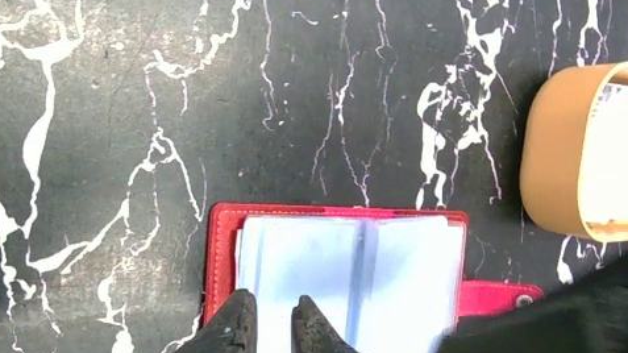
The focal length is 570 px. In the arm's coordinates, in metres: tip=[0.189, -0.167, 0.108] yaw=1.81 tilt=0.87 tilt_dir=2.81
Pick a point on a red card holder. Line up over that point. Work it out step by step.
Red card holder: pixel (486, 298)
Spot straight below the gripper: (145, 244)
Offset right in the picture ≈ 0.203 m
Offset up in the picture ≈ -0.050 m
Picture right, in the arm's axes = (cos(yaw), sin(yaw)) = (cos(1.81), sin(1.81)) = (-0.237, 0.972)
Picture up, in the arm's axes = (-sin(yaw), cos(yaw)) = (-0.972, -0.237)
Move = offset right · picture right + offset up · picture up = 0.203 · (-0.237, 0.972) + (-0.050) · (-0.972, -0.237) = (0.000, 0.209) m
New position = tip + move = (0.189, -0.167) + (0.000, 0.209) = (0.189, 0.042) m
Distance to move = √(0.000² + 0.209²) = 0.209 m
Lined up to begin with (within 0.02 m)? 0.209 ≥ 0.02, so no
